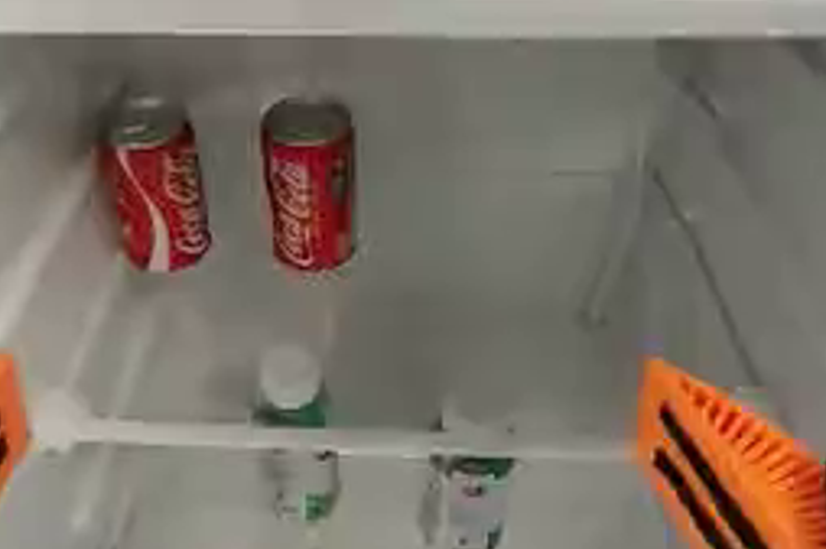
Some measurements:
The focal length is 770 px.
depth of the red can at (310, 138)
46.2 cm.

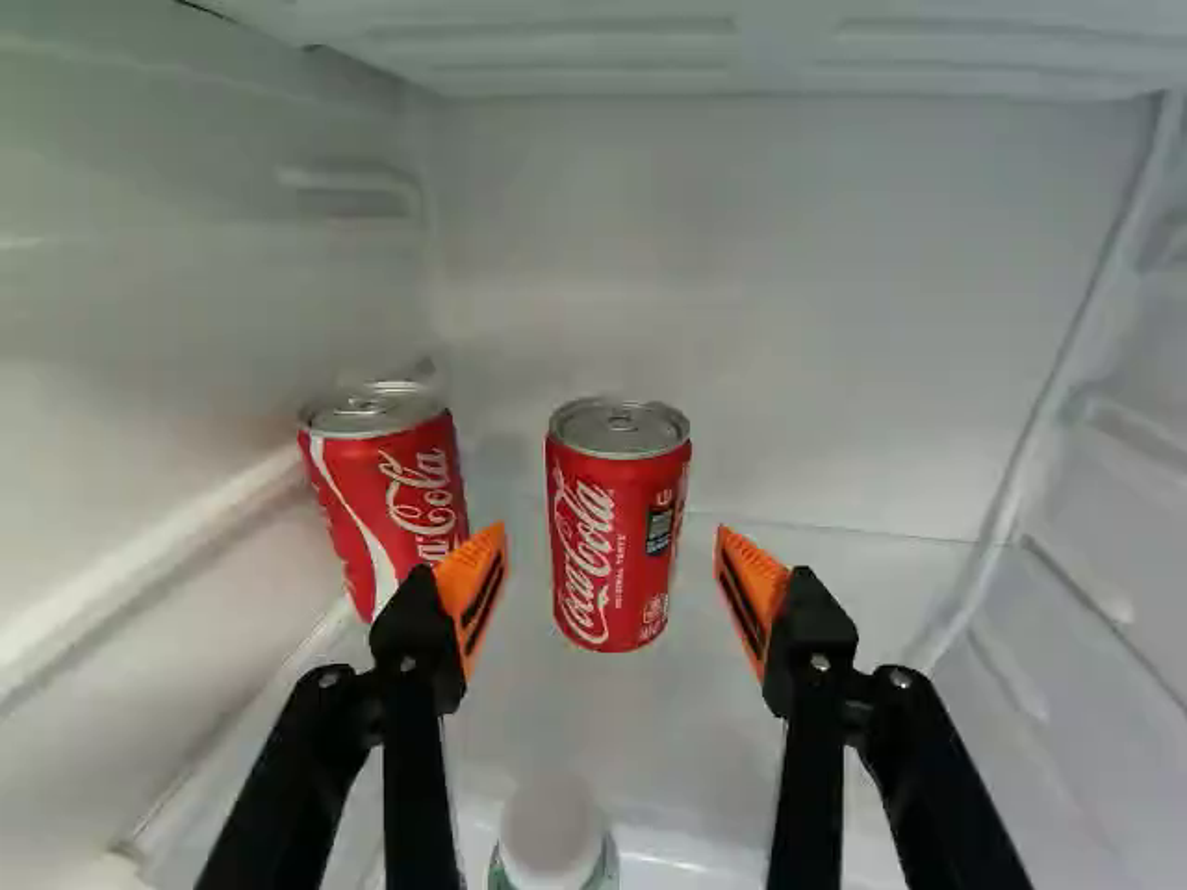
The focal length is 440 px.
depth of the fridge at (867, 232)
22.3 cm.

